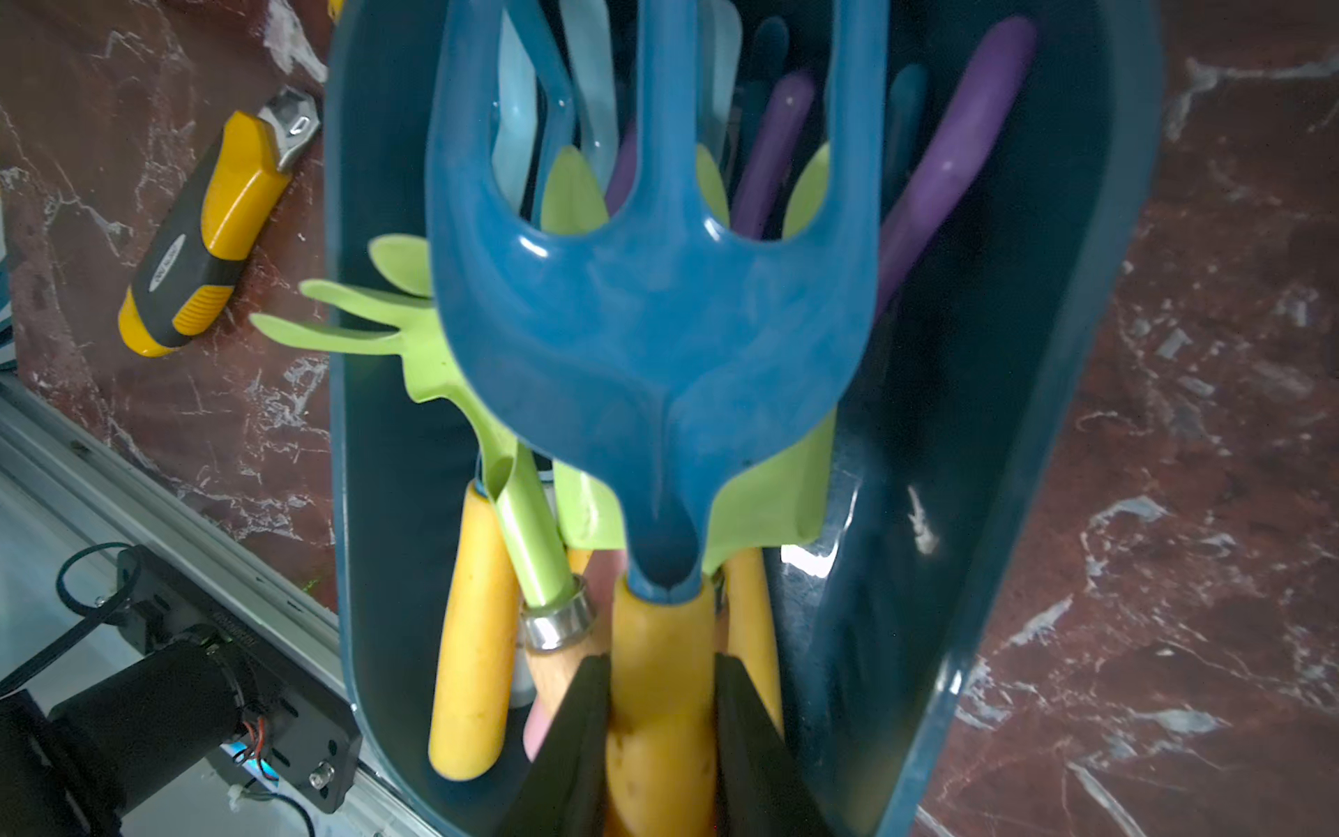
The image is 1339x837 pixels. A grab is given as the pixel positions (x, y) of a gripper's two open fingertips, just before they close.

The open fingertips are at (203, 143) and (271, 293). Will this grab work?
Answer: Yes

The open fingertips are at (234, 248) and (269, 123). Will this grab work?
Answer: No

